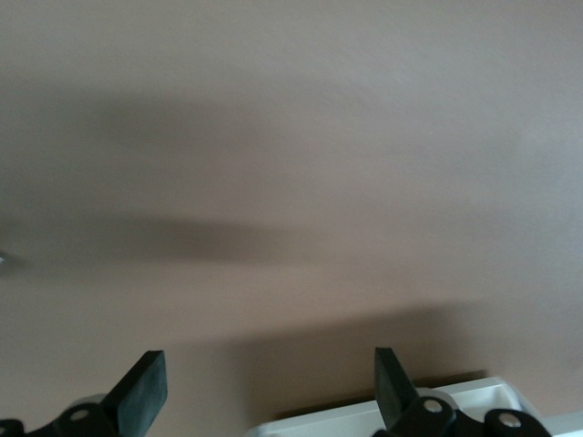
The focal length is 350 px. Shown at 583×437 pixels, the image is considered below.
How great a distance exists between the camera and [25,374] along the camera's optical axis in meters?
0.310

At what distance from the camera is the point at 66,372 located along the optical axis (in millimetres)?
314

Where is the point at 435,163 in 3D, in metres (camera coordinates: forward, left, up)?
(0.290, -0.117, 0.049)

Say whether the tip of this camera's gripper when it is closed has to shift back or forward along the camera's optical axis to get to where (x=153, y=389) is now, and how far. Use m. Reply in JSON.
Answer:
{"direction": "back", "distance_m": 0.028}

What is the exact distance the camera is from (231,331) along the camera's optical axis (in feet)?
1.053

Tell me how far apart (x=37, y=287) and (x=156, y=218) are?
0.115 meters

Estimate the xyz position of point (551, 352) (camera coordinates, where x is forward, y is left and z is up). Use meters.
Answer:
(0.381, -0.280, -0.142)

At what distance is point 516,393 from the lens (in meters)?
0.373

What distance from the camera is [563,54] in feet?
0.893

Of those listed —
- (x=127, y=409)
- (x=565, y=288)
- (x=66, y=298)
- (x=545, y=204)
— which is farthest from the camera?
(x=565, y=288)

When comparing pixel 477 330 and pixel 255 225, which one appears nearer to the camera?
pixel 255 225

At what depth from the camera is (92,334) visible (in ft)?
0.999

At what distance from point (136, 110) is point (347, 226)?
7.25 inches

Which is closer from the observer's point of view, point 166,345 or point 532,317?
point 166,345

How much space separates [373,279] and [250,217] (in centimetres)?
12.6

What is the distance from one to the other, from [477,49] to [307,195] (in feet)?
0.553

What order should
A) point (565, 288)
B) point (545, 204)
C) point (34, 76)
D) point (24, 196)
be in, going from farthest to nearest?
point (565, 288) > point (545, 204) > point (24, 196) > point (34, 76)

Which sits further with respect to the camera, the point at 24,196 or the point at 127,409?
the point at 24,196

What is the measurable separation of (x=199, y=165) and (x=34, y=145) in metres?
0.114

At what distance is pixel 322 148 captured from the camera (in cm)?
27.4

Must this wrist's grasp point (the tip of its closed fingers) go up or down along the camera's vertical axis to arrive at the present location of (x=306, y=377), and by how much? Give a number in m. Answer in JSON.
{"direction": "down", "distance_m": 0.092}

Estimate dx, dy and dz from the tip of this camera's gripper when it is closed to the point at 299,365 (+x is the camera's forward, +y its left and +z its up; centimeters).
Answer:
(17.9, -1.5, -7.8)

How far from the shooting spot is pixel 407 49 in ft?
0.843

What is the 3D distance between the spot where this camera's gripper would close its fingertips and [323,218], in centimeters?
14.9

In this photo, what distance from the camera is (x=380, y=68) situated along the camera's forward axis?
10.19 inches

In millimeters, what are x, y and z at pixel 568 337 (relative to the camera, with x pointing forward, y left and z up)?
(376, -295, -123)

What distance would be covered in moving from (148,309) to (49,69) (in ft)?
0.638
